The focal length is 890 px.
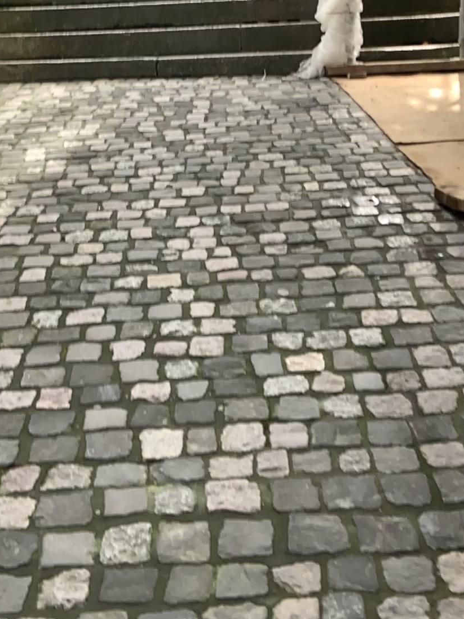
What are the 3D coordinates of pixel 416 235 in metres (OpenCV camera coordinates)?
(0.59, -0.24, 2.83)

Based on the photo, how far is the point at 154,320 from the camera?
2.40m

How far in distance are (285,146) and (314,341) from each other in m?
1.79

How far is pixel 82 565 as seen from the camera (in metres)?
1.57

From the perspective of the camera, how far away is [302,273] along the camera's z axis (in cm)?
261

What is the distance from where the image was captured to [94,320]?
7.94 feet

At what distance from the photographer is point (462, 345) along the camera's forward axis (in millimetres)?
2188

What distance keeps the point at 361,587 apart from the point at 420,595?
0.09m

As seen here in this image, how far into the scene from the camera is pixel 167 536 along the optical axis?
1.62 metres

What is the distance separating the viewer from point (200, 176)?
3507mm

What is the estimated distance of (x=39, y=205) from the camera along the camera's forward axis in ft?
10.7

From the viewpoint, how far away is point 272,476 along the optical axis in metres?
1.77

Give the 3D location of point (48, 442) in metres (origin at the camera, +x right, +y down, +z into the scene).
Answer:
(-0.38, 0.28, 1.91)

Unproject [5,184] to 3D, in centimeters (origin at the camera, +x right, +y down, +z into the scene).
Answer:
(-89, -49, 352)

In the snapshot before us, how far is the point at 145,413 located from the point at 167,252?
0.91 meters
